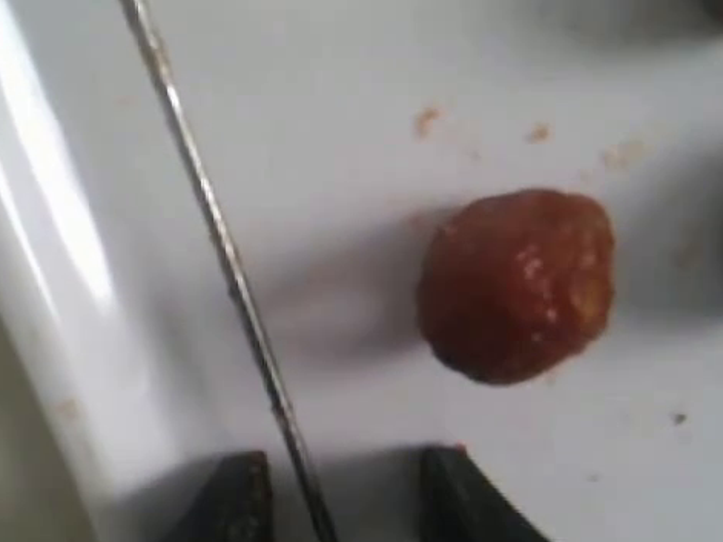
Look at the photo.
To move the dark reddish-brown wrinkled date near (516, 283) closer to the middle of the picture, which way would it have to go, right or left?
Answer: left
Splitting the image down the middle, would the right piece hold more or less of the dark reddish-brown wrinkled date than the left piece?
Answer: more
